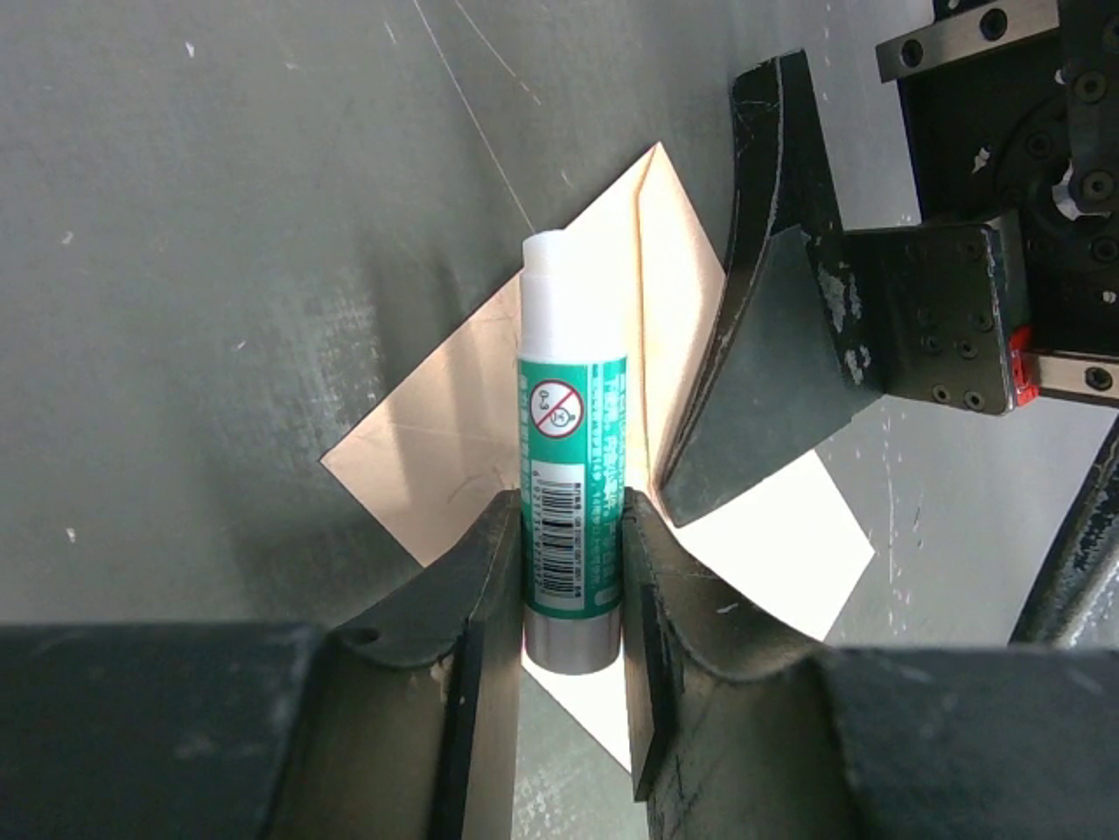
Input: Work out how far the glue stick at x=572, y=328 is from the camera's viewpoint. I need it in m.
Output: 0.113 m, roughly.
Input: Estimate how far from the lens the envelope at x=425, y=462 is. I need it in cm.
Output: Close to 14.1 cm.
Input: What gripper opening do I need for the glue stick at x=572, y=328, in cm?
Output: It measures about 1.8 cm.
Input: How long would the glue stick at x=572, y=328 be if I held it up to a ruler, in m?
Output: Estimated 0.079 m.
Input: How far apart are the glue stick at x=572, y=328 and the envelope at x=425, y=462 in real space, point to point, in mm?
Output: It comes to 48 mm.
